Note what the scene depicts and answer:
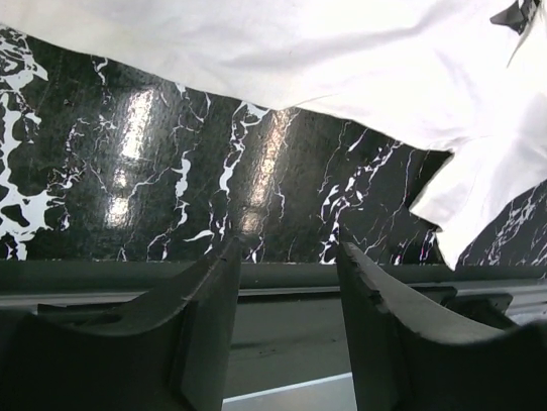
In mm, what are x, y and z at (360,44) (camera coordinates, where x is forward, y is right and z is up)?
(293, 66, 122)

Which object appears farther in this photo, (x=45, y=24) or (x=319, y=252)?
(x=319, y=252)

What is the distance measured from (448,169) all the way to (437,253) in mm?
135

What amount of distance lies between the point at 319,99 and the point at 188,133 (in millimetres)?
101

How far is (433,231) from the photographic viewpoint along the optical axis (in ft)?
1.522

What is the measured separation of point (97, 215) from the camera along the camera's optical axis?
270mm

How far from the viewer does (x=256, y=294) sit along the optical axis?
378mm

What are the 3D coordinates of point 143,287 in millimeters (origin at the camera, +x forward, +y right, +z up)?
(317, -102, -64)

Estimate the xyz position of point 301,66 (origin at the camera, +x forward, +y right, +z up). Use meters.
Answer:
(0.278, 0.020, 0.099)

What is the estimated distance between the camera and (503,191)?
49.0cm

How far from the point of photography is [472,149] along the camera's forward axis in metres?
0.415

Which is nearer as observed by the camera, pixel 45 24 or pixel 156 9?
pixel 45 24

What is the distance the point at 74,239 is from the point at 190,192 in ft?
0.272

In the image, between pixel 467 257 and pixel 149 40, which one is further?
pixel 467 257

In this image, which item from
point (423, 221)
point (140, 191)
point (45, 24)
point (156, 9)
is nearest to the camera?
point (45, 24)

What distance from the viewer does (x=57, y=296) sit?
0.290m

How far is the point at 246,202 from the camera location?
1.052 feet

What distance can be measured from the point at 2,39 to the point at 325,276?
324 millimetres

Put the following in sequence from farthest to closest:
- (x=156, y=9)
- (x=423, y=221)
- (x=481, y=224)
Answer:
(x=481, y=224) → (x=423, y=221) → (x=156, y=9)

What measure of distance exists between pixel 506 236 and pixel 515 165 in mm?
135

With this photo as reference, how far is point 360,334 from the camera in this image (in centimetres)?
10.6

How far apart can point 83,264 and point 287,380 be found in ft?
0.905

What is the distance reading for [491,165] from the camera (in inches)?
17.63
